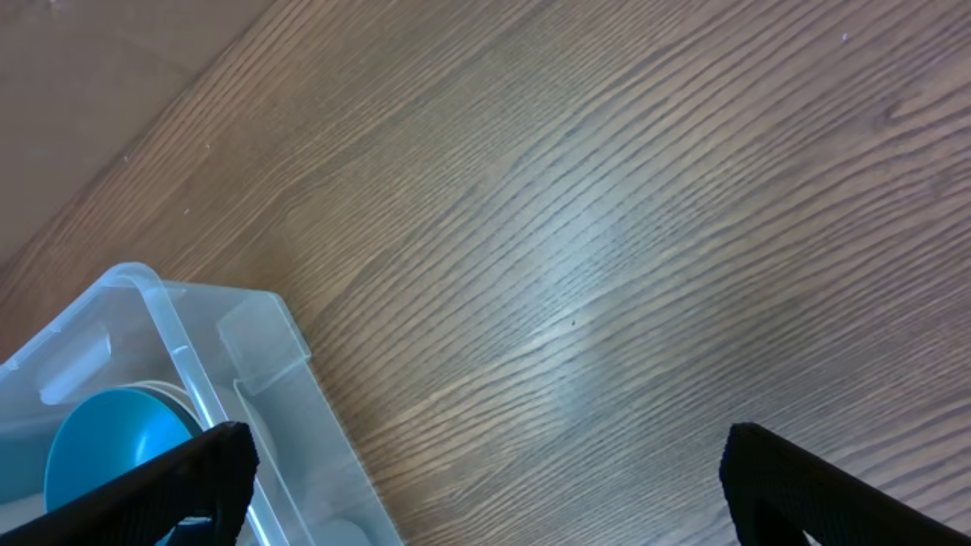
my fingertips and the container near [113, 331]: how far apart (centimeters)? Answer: 37.6 cm
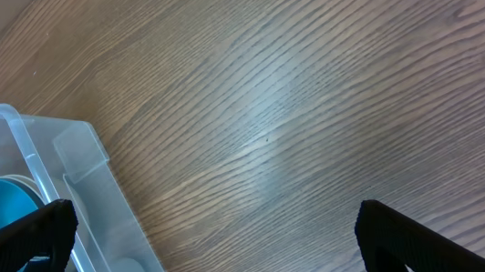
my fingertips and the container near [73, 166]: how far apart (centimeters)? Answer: 39.3 cm
